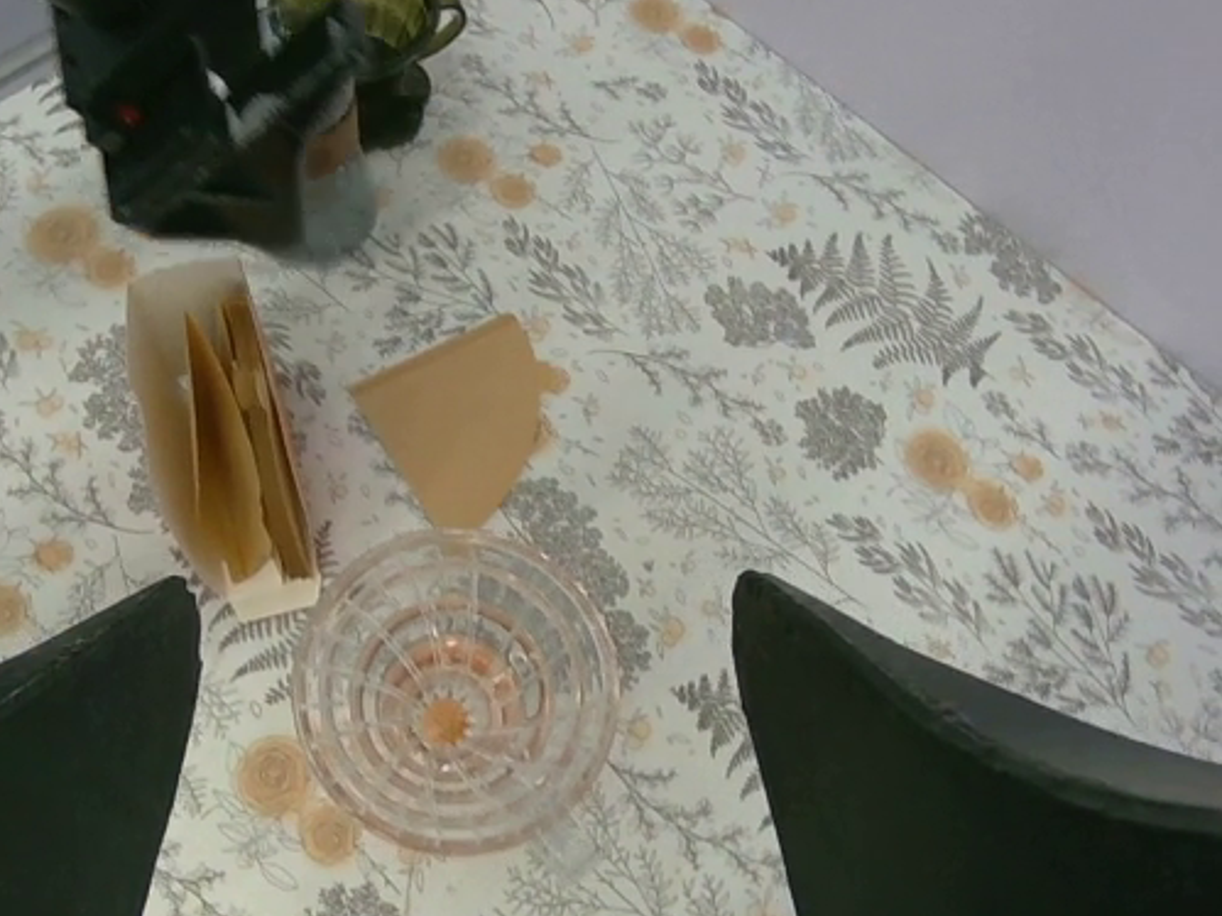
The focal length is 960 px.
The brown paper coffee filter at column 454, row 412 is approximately 111 millimetres in width.
